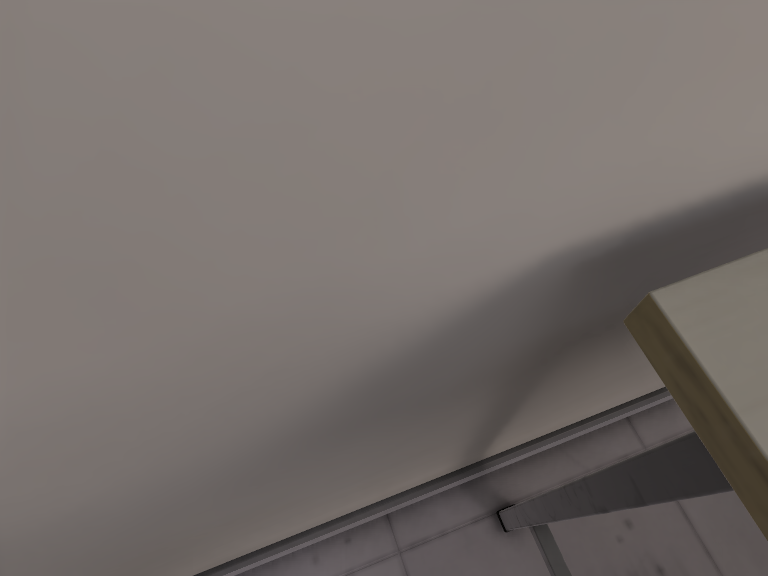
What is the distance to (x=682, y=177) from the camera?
173 millimetres

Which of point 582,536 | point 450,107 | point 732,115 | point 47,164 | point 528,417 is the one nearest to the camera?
point 47,164

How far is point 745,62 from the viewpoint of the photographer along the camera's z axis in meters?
0.129

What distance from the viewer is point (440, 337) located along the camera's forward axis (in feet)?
0.739

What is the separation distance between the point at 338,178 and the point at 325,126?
1.6 cm

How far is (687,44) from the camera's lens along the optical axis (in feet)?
0.377

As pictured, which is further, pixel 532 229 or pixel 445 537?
pixel 445 537

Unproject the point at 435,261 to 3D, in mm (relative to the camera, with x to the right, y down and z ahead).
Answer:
(17, -9, 162)

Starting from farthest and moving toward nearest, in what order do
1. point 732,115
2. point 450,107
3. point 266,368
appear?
point 266,368, point 732,115, point 450,107

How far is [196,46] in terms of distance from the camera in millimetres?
76

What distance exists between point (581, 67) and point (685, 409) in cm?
12.6

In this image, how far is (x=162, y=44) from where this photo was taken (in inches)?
2.90

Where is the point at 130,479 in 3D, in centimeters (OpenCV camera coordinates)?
(-12.4, 9.4, 24.1)

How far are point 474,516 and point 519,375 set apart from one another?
565 millimetres

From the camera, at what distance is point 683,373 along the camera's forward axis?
0.543 ft

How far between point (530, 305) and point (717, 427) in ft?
0.297

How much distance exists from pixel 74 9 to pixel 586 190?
14.0cm

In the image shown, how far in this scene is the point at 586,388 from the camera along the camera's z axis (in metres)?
0.516

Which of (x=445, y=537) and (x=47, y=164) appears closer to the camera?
(x=47, y=164)

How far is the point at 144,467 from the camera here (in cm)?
23.4

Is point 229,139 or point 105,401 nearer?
point 229,139

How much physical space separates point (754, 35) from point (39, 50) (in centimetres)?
15.1

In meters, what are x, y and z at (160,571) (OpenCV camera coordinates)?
(-0.252, 0.319, 0.554)
